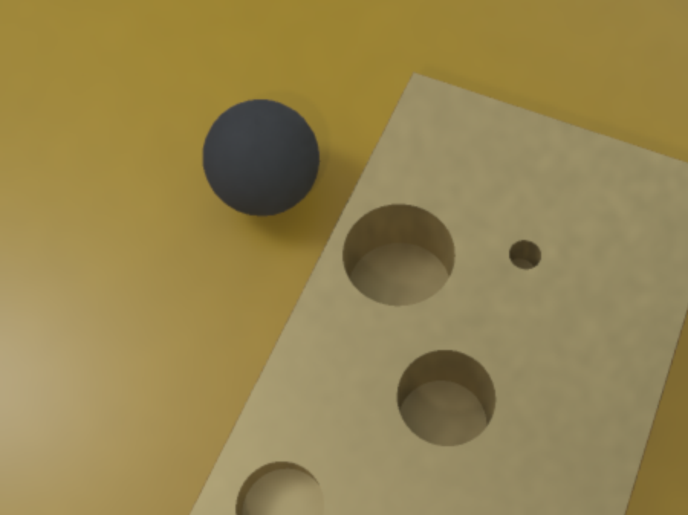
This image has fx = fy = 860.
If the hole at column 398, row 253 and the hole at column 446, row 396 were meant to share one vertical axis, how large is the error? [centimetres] 5.0
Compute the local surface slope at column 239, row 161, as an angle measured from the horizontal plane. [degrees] 36
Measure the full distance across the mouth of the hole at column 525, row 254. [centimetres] 1.0
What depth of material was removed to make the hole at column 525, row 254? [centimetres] 1.4
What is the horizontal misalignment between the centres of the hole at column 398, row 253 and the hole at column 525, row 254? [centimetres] 4.1
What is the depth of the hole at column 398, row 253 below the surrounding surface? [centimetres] 3.0
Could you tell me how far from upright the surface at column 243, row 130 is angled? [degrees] 81
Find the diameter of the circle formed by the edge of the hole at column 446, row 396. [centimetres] 3.0
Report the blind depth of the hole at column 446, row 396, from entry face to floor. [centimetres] 3.3
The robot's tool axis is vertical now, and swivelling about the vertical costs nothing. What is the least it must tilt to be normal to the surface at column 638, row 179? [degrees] 0
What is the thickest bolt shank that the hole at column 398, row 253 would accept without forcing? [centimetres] 3.7
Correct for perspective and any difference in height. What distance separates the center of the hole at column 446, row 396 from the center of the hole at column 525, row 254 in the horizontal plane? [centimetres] 5.4
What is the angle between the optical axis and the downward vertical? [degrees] 25
